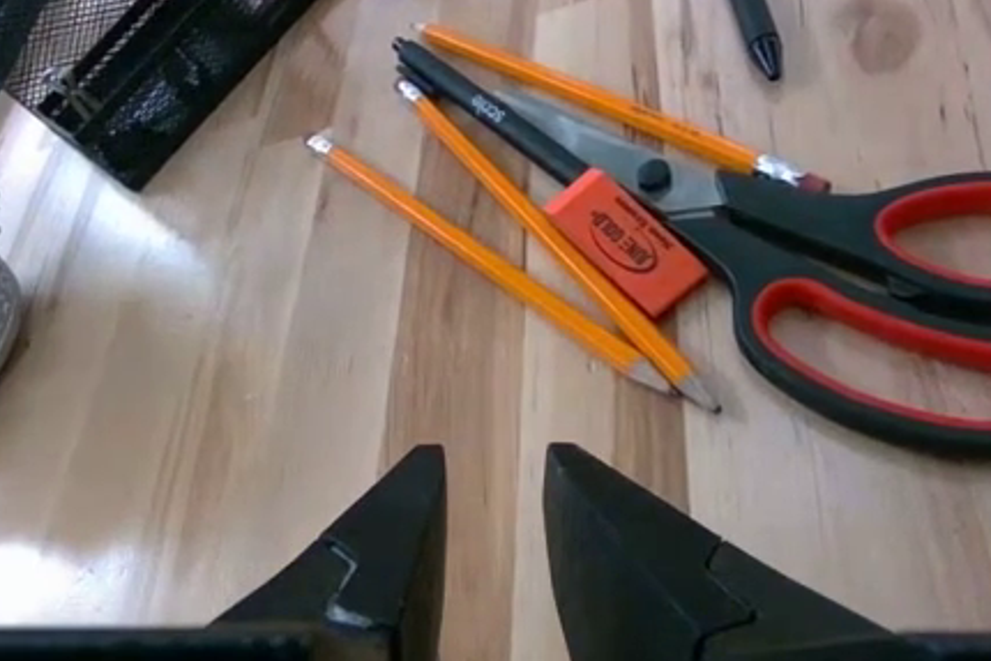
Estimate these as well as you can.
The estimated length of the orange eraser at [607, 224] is 4.7 cm.
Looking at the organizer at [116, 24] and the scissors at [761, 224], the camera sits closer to the scissors.
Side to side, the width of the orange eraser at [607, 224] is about 2.0 cm.
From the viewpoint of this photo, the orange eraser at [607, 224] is 21.5 cm away.
